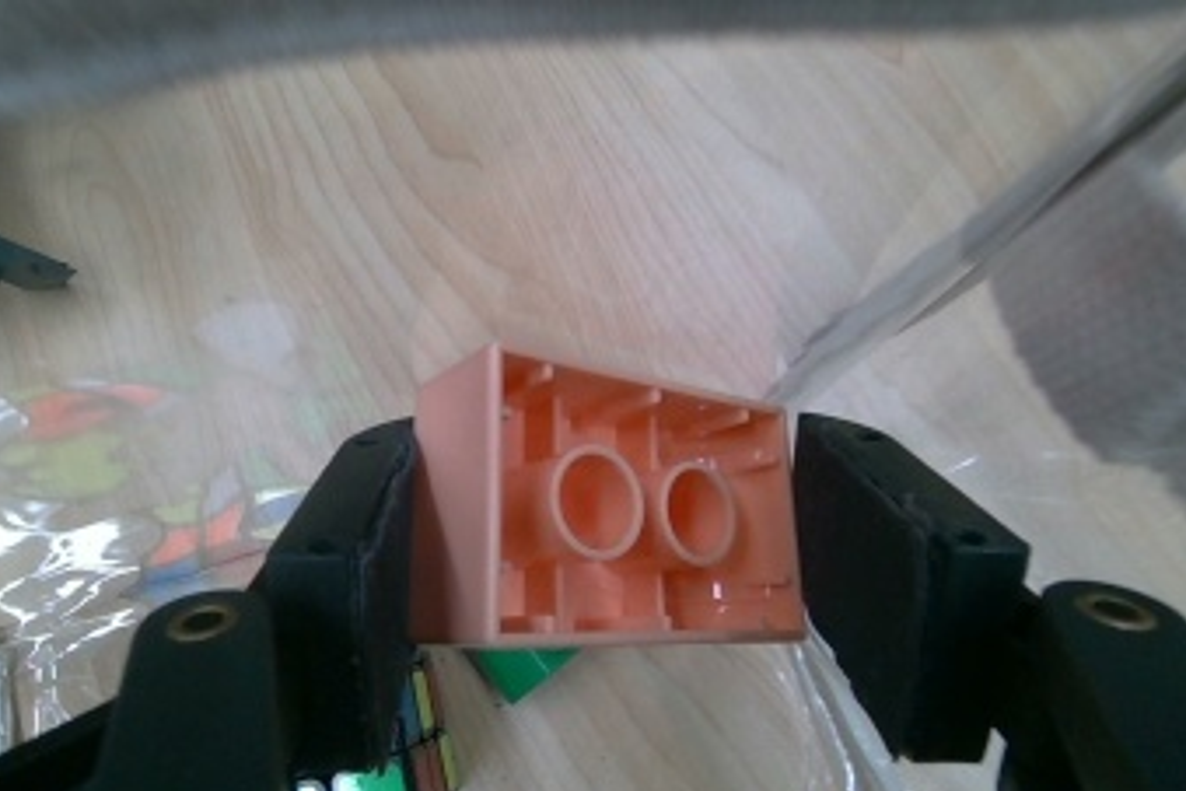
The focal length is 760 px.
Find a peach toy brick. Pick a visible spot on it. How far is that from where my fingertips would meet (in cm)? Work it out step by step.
Where the fingertips would meet: pixel (607, 465), depth ≈ 11.2 cm
Peach toy brick: pixel (606, 519), depth ≈ 9.3 cm
Forward = object depth - fingertip depth = 9.3 - 11.2 = -1.9 cm
Right of the fingertips ≈ -0.2 cm
Down from the fingertips ≈ 0.5 cm
Total distance = √(forward² + right² + down²) = √((-1.9)² + (-0.2)² + 0.5²) = 2.0 cm
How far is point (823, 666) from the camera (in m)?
0.221
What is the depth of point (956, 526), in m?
0.073
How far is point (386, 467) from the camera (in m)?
0.088
